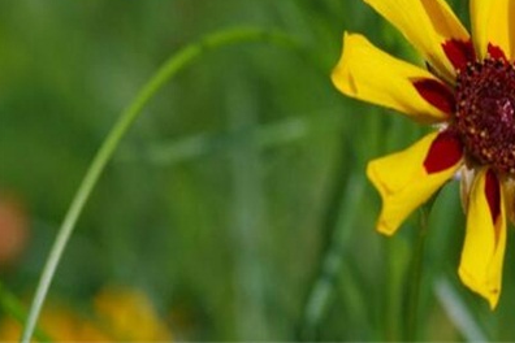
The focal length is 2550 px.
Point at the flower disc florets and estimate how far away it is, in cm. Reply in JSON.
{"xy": [497, 114], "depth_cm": 22.5}
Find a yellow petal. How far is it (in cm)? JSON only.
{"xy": [484, 243], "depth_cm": 21.6}
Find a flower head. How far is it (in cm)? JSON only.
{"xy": [485, 111], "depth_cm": 22.6}
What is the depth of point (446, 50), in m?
0.222
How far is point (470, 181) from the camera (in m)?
0.222
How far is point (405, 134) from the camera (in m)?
0.268
